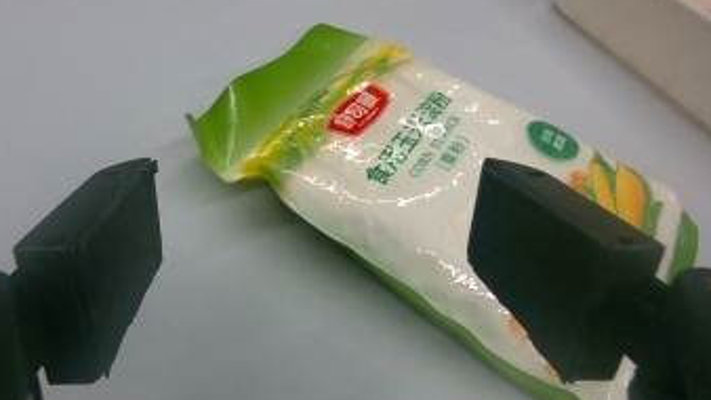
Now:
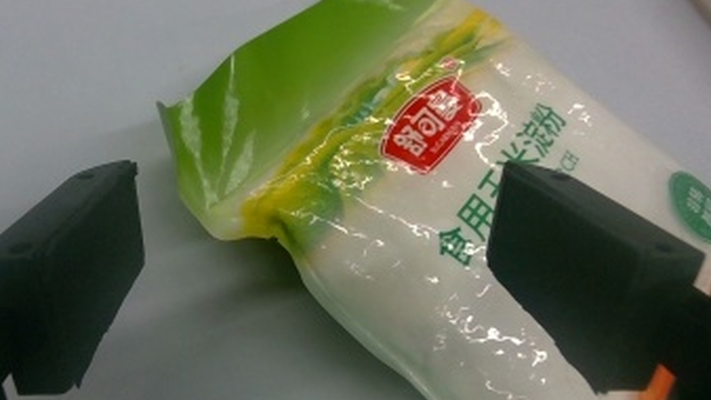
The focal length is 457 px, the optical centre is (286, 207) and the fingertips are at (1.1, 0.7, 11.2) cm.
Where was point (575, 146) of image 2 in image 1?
[458, 112]
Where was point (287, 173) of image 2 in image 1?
[268, 144]
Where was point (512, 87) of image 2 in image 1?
[413, 84]
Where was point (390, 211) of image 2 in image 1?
[334, 160]
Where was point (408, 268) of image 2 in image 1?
[347, 189]
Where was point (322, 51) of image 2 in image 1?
[286, 79]
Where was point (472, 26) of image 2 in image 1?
[386, 53]
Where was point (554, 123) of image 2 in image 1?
[443, 101]
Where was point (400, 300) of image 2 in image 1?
[344, 208]
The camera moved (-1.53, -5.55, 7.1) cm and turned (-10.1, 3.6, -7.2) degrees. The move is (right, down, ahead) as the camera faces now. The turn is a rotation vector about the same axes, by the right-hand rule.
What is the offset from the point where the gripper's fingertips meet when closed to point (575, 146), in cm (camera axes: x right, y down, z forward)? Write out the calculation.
In image 1: (458, 112)
Lens distortion: small
Without the rotation = (458, 112) rotated by (10.1, -3.6, 7.2) degrees = (449, 49)
Parallax in x = 449 - 575 = -126 px
Pixels from centre = 449 - 286 = 163 px
Depth = (focal length · move right - pixels from centre · move ahead) / parallax = (457 · (-1.53) - 163 · 7.1) / (-126) = (-699.21 - 1157.3) / (-126) = -1856.51 / (-126) = 14.7 cm
Right of the camera = (x - centre x) · depth / focal length = (575 - 286) · 14.7 / 457 = 9.3 cm
Down from the camera = (y - centre y) · depth / focal length = (146 - 207) · 14.7 / 457 = -2.0 cm
Offset = (right, down, depth) - fingertips = (9.3, -2.0, 14.7) - (1.1, 0.7, 11.2) = (8.2, -2.7, 3.5) cm
If I closed now, would that point be between the fingertips? no
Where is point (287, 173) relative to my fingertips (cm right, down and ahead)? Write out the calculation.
In image 1: (268, 144)
Lens distortion: small
Without the rotation = (268, 144) rotated by (10.1, -3.6, 7.2) degrees = (251, 55)
Parallax in y = 55 - 173 = -118 px
Pixels from centre = 55 - 207 = -152 px
Depth = (focal length · move down - pixels from centre · move ahead) / parallax = (457 · (-5.55) - (-152) · 7.1) / (-118) = (-2536.35 - (-1079.2)) / (-118) = -1457.15 / (-118) = 12.3 cm
Right of the camera = (x - centre x) · depth / focal length = (287 - 286) · 12.3 / 457 = 0.0 cm
Down from the camera = (y - centre y) · depth / focal length = (173 - 207) · 12.3 / 457 = -0.9 cm
Offset = (right, down, depth) - fingertips = (0.0, -0.9, 12.3) - (1.1, 0.7, 11.2) = (-1.1, -1.6, 1.1) cm
If I closed now, would that point be between the fingertips? no
